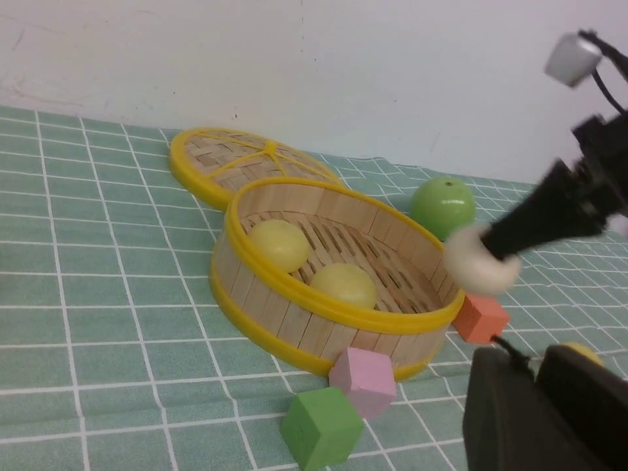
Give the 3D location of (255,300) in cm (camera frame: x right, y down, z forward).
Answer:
(-4.5, 5.0, 45.1)

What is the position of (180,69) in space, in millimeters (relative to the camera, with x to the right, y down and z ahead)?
(-165, -205, 728)

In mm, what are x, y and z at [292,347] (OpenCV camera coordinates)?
(-16, 85, 448)

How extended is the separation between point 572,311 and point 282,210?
0.374 metres

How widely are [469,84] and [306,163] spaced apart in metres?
0.324

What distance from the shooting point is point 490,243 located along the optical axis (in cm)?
44.7

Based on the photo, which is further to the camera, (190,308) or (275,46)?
(275,46)

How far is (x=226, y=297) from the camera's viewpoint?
1.558 ft

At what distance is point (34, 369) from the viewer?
1.181ft

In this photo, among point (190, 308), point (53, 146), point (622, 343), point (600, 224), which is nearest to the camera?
point (600, 224)

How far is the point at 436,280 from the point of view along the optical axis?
572 mm

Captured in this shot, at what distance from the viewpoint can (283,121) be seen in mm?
832

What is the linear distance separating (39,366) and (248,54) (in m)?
0.508

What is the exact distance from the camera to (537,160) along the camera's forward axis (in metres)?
1.107

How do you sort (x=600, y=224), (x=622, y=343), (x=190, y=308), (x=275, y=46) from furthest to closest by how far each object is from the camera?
(x=275, y=46) → (x=622, y=343) → (x=190, y=308) → (x=600, y=224)

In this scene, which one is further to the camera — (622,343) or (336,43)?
(336,43)

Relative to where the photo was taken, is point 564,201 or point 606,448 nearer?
point 606,448

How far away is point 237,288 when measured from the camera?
46.4 cm

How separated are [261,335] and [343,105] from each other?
49.0cm

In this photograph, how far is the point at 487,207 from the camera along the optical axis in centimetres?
93.7

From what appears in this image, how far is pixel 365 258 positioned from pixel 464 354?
0.424 feet

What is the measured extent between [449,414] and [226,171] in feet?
1.180

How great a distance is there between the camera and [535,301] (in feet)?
2.302
